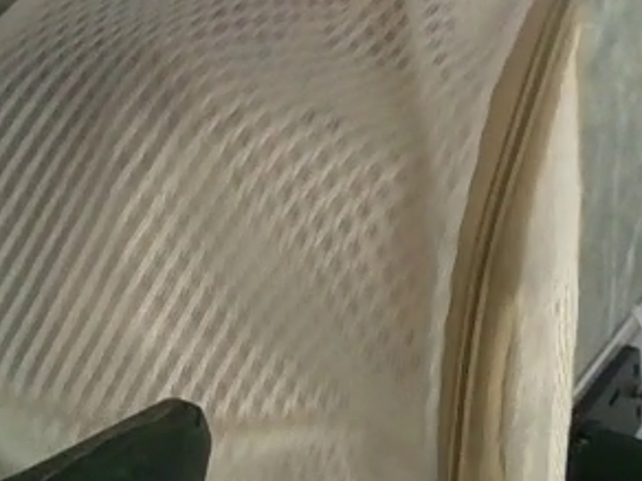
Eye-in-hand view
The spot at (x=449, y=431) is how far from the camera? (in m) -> 0.173 meters
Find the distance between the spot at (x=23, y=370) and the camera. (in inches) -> 8.7 inches
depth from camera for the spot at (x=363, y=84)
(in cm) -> 18.9 centimeters
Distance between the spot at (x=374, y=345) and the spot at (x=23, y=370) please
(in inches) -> 3.3 inches
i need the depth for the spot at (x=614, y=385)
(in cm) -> 58.5 centimeters
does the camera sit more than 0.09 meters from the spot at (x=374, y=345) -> yes
